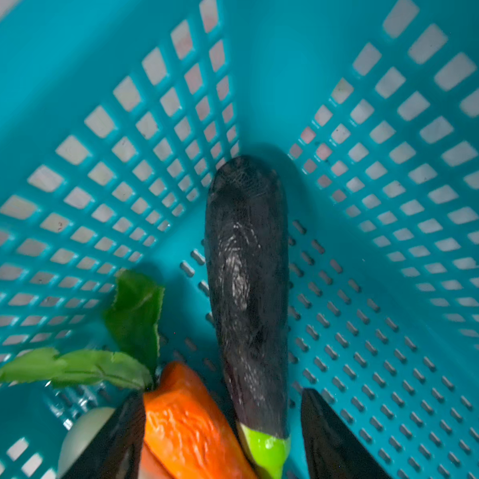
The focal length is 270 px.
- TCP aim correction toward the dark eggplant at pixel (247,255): 1.5 cm right, 3.0 cm up
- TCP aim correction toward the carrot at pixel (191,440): 1.1 cm left, 4.1 cm down
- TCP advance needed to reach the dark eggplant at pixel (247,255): 4.8 cm
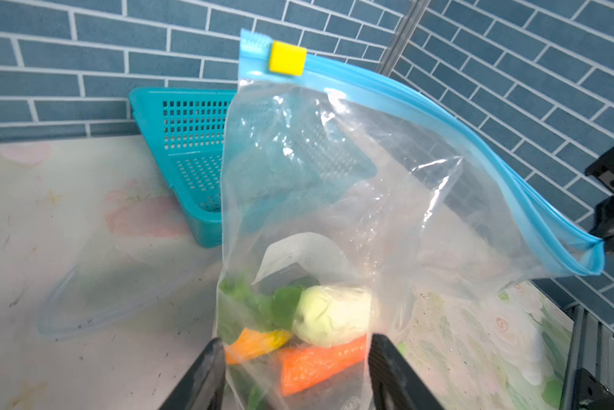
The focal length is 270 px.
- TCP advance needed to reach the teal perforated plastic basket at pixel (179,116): 39.6 cm
